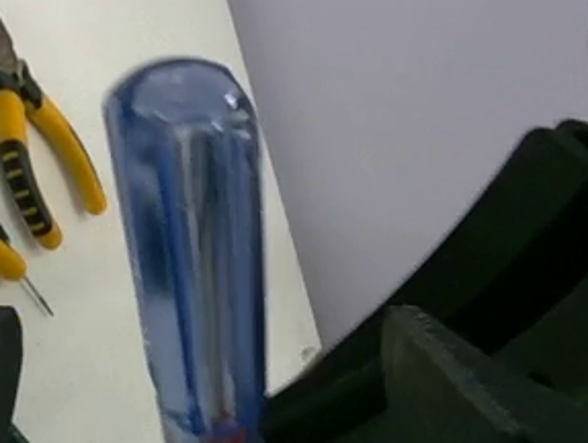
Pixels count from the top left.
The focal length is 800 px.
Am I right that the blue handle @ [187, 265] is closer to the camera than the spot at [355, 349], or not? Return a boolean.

true

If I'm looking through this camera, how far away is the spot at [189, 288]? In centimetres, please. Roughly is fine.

The depth of the spot at [189, 288] is 12 centimetres.

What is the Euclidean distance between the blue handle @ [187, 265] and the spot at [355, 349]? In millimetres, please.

The Euclidean distance from the blue handle @ [187, 265] to the spot at [355, 349] measures 77 millimetres.

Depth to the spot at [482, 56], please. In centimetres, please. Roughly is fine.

The spot at [482, 56] lies at roughly 81 centimetres from the camera.

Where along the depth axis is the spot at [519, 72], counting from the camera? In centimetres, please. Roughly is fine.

The spot at [519, 72] sits 81 centimetres from the camera.

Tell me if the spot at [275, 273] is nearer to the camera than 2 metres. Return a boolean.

true

